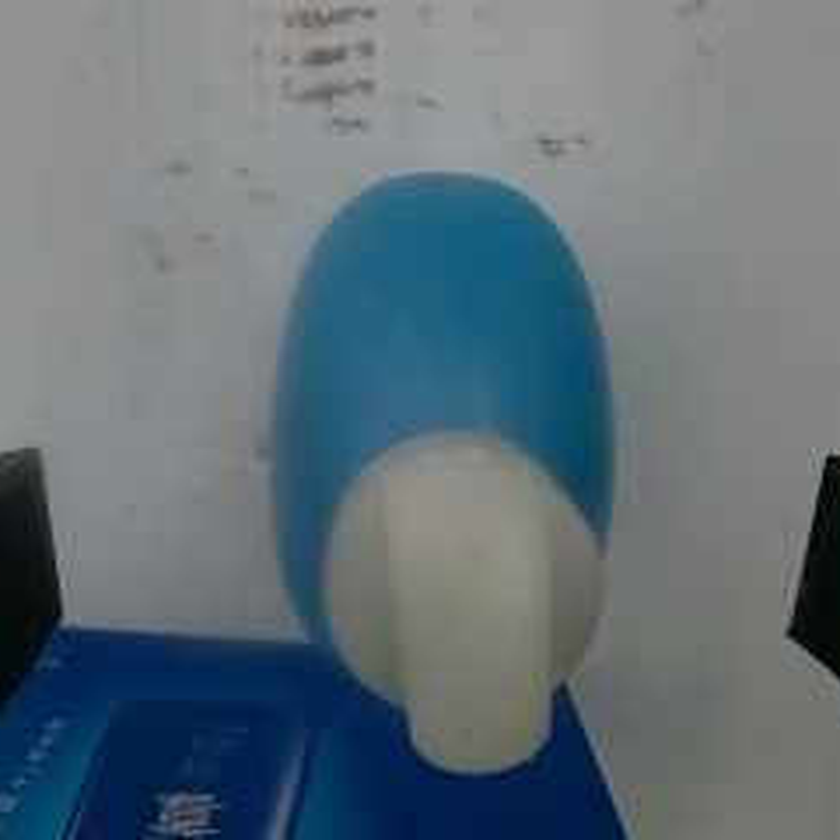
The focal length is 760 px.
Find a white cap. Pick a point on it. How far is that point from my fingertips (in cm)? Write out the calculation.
Where the fingertips would meet: at (411, 471), depth ≈ 11.4 cm
White cap: at (467, 593), depth ≈ 8.0 cm
Forward = object depth - fingertip depth = 8.0 - 11.4 = -3.4 cm
Right of the fingertips ≈ 0.3 cm
Down from the fingertips ≈ 1.1 cm
Total distance = √(forward² + right² + down²) = √((-3.4)² + 0.3² + 1.1²) = 3.6 cm
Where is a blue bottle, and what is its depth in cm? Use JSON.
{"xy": [446, 376], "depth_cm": 10.0}
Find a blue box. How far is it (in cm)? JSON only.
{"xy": [281, 743], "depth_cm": 24.1}
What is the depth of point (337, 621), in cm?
9.1
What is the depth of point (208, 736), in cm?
24.2
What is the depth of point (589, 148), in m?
0.251
